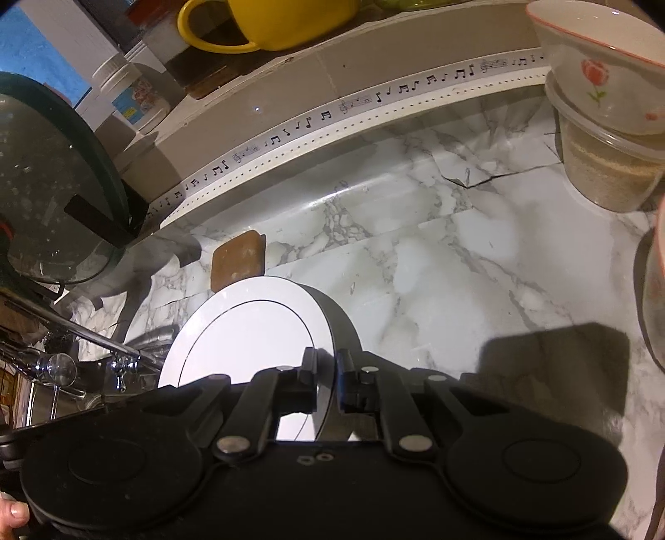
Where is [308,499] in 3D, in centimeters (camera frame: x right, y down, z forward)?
(-0.3, 3.6, 4.3)

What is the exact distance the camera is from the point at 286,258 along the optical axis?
0.789ft

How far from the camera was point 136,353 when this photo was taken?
228 millimetres

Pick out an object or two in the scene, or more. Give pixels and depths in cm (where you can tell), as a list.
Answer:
- white grey-veined marble counter (436, 258): 18.5 cm
- yellow mug (273, 20): 14.2 cm
- large round glass lid (50, 178)

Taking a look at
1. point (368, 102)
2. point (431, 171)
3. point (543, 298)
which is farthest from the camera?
point (431, 171)

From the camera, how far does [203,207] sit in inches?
9.92

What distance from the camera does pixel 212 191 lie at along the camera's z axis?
240 mm

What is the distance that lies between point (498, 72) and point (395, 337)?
204mm

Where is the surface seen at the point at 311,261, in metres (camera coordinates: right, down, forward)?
(-0.011, -0.015, 0.228)

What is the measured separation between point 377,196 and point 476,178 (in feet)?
0.26

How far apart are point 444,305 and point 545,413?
8.6cm

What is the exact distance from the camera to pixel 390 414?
6.9 centimetres

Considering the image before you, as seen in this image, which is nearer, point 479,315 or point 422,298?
point 479,315

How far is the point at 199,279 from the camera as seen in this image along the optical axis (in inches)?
11.00

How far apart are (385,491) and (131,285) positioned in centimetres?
39.2

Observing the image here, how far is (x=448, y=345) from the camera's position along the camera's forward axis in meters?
0.16

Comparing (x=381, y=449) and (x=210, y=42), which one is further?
(x=210, y=42)

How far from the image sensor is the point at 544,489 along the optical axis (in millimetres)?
35
